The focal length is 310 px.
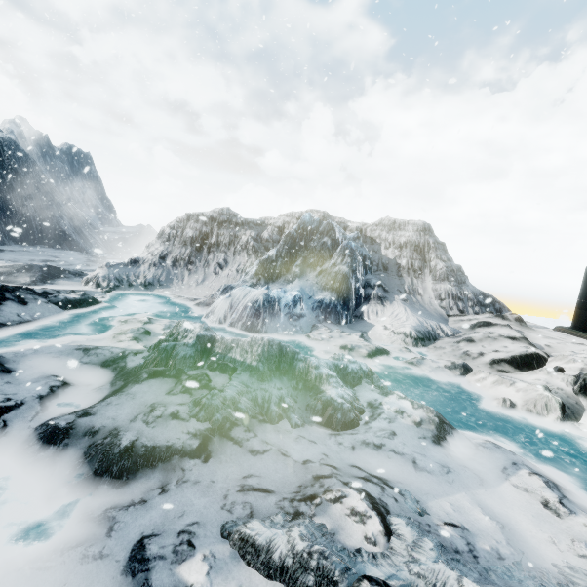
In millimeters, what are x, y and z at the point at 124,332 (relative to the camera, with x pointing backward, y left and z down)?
(-8810, 4844, 1104)

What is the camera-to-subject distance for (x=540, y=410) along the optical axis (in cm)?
724

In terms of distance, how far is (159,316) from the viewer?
12.1 m

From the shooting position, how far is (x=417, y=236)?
18273mm

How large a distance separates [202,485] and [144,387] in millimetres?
2462

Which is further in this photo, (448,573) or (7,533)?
(7,533)

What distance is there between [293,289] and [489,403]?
867cm

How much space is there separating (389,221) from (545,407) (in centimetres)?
1438

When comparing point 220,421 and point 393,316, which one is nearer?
point 220,421

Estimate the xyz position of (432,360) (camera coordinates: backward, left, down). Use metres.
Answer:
(-10.02, -4.41, 2.13)

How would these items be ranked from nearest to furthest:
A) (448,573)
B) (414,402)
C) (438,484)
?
(448,573)
(438,484)
(414,402)

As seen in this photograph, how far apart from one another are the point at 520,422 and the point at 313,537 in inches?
256

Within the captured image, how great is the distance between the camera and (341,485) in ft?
12.7

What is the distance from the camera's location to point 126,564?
9.30 feet

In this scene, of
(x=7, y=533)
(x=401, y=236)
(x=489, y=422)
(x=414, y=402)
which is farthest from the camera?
(x=401, y=236)

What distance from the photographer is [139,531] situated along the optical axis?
3123 mm

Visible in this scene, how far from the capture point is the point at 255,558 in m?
2.93

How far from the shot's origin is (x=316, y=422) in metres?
5.64

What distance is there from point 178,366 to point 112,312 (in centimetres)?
796

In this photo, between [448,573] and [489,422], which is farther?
[489,422]

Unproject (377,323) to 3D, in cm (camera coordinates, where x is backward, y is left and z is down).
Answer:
(-1349, -361, 128)

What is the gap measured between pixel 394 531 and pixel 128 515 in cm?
287

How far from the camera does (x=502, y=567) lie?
11.0 ft
